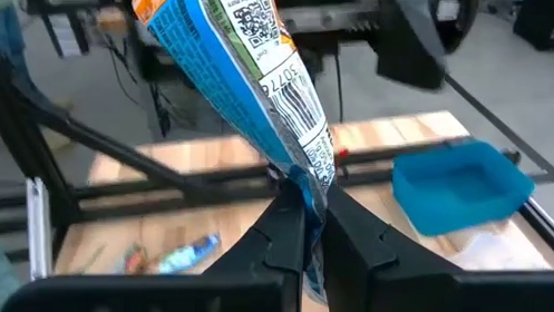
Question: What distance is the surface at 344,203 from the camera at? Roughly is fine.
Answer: 9 cm, roughly.

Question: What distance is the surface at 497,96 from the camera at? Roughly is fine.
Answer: 241 cm, roughly.

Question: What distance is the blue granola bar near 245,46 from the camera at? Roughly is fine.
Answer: 8 cm, roughly.

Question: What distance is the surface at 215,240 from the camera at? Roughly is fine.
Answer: 55 cm, roughly.

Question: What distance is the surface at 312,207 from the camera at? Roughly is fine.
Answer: 9 cm, roughly.

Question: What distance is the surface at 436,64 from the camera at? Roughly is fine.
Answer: 13 cm, roughly.

